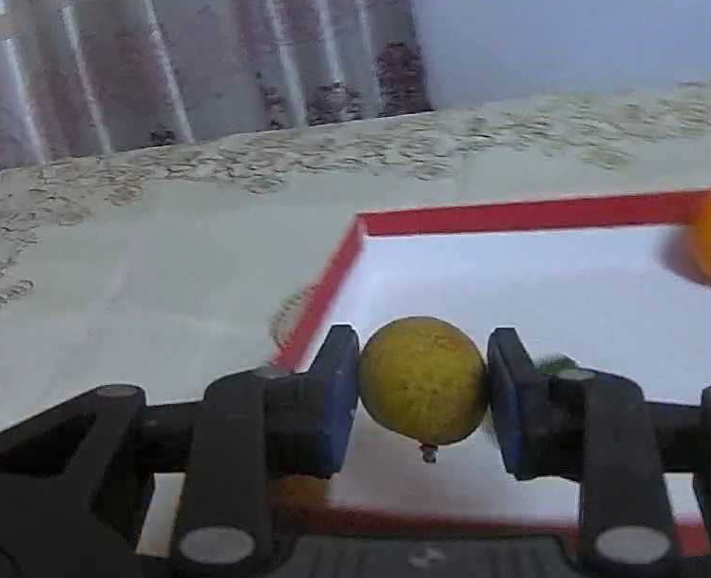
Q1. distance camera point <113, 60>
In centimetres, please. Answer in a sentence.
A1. From the lens, point <113, 60> is about 86.4 centimeters away.

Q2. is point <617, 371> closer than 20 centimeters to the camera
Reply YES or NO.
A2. NO

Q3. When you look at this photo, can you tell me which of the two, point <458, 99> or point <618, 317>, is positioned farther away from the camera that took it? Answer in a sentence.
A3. Of point <458, 99> and point <618, 317>, the more remote from the camera is point <458, 99>.

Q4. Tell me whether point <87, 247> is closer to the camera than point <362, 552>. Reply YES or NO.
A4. NO

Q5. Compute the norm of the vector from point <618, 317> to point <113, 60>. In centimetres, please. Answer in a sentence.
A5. In the real scene, point <618, 317> and point <113, 60> are separated by 77.4 centimeters, point to point.

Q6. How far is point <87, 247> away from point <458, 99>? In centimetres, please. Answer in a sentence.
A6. Point <87, 247> and point <458, 99> are 92.9 centimeters apart.

